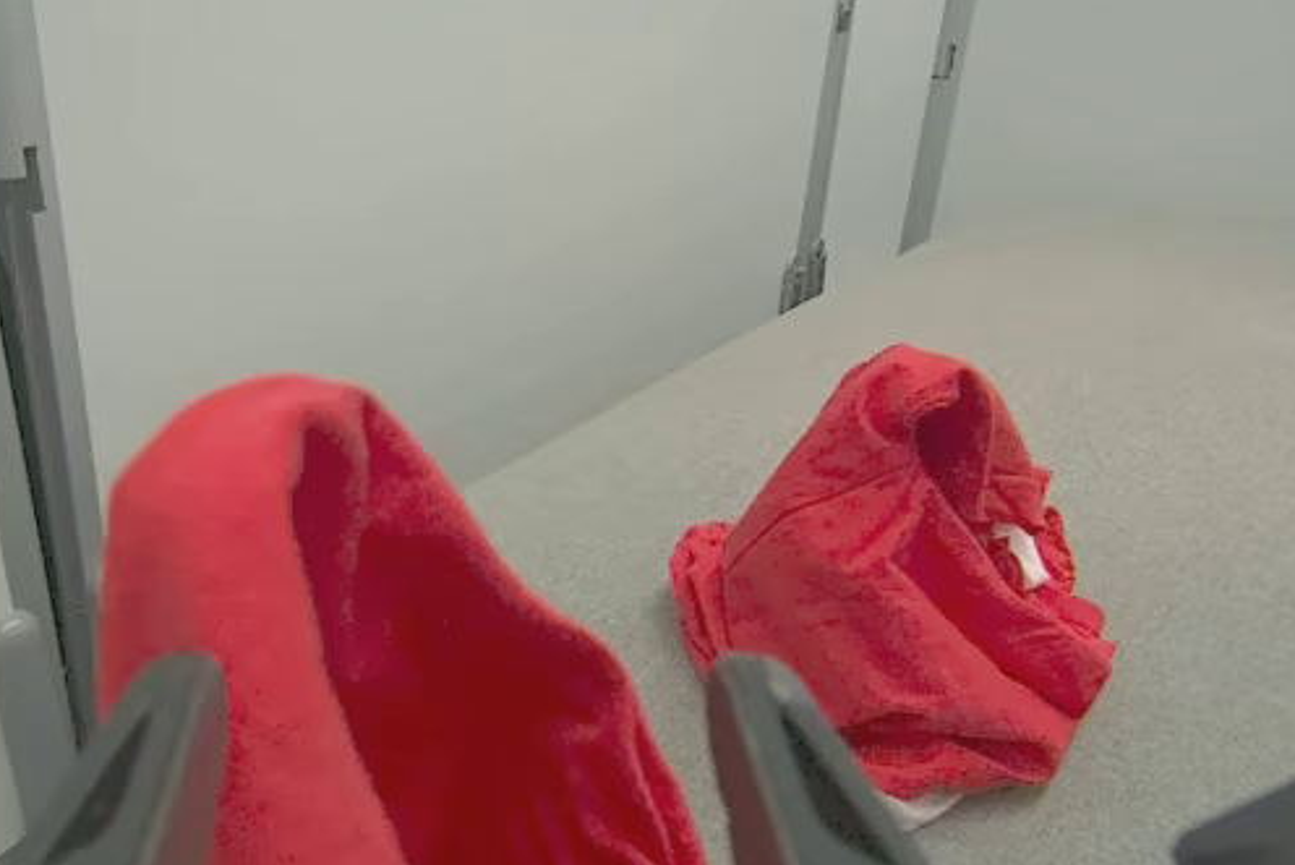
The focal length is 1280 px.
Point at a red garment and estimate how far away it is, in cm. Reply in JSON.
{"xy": [860, 578], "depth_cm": 42.3}
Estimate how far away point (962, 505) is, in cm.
44.5
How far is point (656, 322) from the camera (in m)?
1.31
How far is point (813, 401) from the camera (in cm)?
74.0
